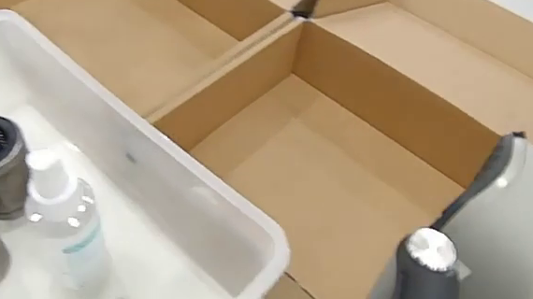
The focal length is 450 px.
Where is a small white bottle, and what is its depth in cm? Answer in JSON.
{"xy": [64, 213], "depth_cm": 24.5}
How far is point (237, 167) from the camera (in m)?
0.391
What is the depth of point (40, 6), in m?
0.515
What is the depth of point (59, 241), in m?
0.257
